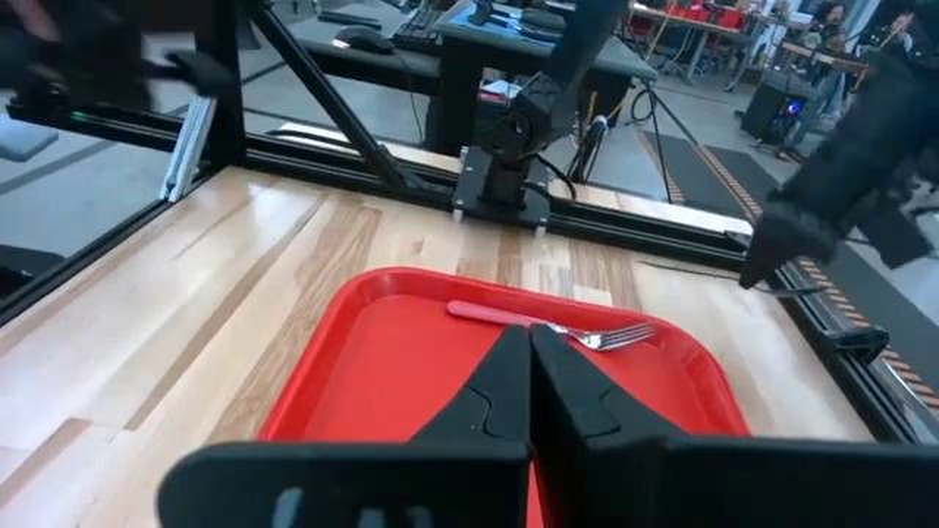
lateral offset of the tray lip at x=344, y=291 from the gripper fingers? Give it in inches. Best guess: 4.9 inches to the left.
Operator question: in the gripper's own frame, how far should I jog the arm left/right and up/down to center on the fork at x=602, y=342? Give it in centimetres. To center the fork at x=602, y=342 on the tool axis, the gripper moves 11.1 centimetres to the right and 17.0 centimetres down.
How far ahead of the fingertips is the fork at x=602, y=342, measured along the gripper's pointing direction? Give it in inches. Something like 12.0 inches.
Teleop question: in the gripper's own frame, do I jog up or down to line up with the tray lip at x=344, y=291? The gripper should go down.
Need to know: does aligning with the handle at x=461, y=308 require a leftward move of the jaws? yes
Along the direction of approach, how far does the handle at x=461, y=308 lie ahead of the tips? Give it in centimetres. Looks like 31.5 centimetres.
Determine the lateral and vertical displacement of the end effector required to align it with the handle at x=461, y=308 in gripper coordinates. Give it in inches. Shift 0.9 inches to the left and 5.5 inches down.
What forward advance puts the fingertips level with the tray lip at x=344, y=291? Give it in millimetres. About 286 millimetres.
